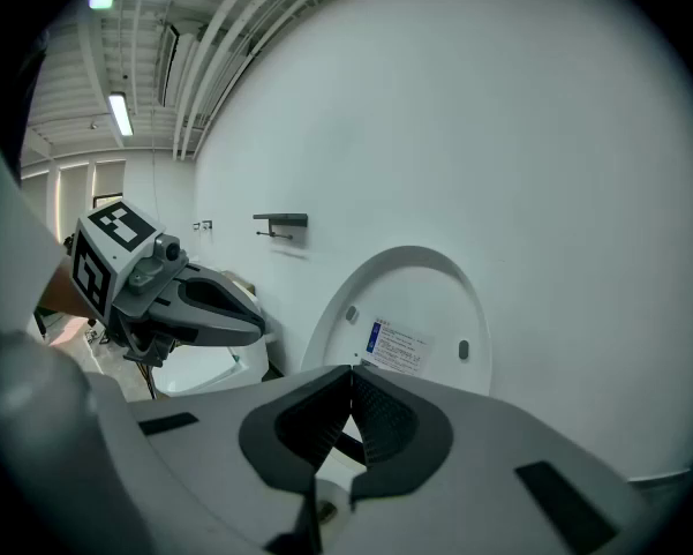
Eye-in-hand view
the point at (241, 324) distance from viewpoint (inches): 5.7
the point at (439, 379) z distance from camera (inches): 12.5
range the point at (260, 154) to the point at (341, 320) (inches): 40.0
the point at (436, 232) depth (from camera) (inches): 14.7
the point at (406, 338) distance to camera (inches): 14.4
